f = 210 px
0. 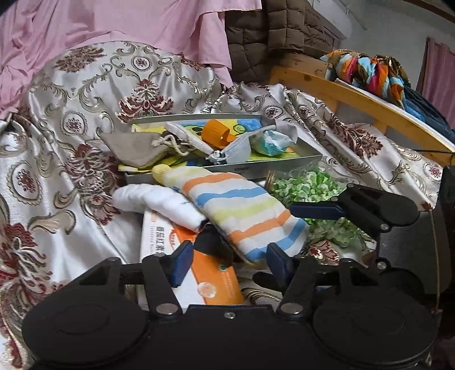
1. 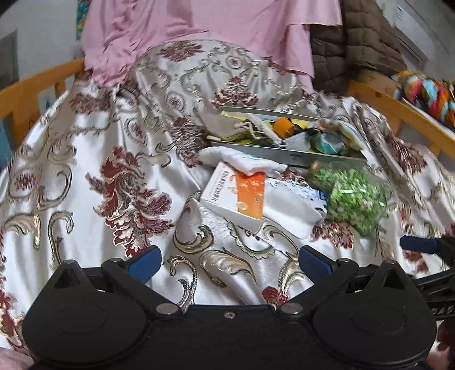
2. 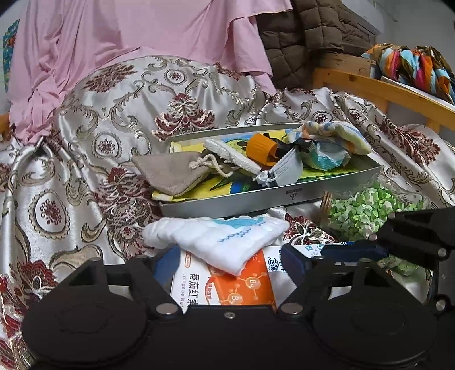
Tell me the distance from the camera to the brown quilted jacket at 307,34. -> Approx. 54.4 centimetres.
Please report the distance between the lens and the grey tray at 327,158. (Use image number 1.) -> Approx. 38.9 centimetres.
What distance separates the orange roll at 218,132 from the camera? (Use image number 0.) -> Approx. 35.2 centimetres.
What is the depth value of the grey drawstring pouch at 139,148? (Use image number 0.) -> Approx. 28.1 centimetres.
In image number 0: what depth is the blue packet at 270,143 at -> Approx. 39.1 centimetres.
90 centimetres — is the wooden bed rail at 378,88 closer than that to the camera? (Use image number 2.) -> Yes.
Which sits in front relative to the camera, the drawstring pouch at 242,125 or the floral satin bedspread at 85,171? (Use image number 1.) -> The floral satin bedspread.
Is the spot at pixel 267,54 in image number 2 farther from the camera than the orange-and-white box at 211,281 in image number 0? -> Yes.
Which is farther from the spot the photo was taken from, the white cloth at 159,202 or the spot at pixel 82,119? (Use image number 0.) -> The spot at pixel 82,119.
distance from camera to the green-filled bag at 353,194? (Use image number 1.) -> Approx. 31.6 centimetres.
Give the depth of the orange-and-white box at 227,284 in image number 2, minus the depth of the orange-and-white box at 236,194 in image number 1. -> -12.2 centimetres.
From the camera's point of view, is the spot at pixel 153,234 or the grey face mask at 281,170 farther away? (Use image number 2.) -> The grey face mask at 281,170.
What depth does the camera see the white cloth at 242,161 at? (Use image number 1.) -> Approx. 29.8 centimetres.
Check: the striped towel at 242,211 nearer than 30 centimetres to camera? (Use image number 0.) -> Yes.
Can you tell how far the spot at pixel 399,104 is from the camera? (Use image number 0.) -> Approx. 45.5 centimetres.
